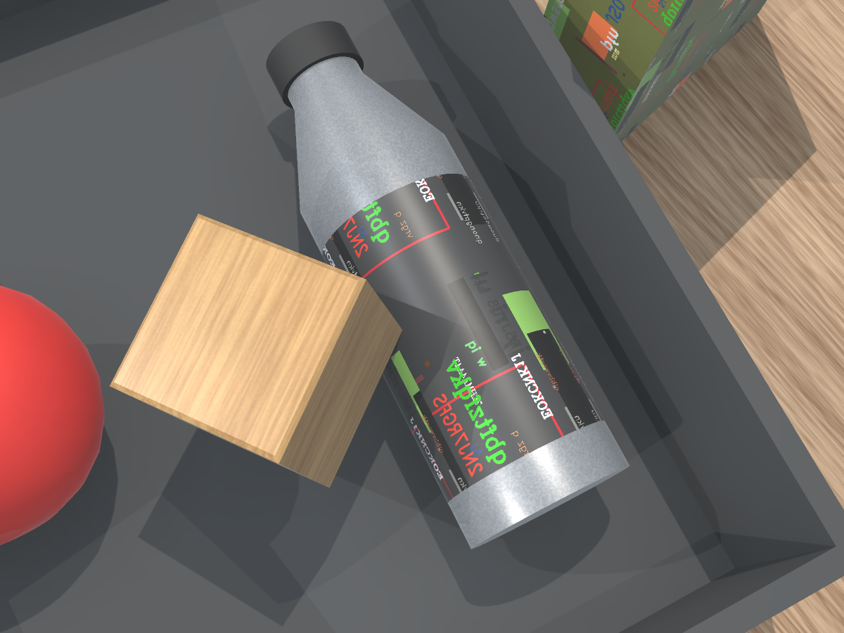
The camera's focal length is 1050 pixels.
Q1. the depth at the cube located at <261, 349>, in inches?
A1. Approx. 10.2 in

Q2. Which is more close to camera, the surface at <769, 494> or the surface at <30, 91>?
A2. The surface at <769, 494>

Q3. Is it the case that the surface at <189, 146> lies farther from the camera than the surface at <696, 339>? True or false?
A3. True

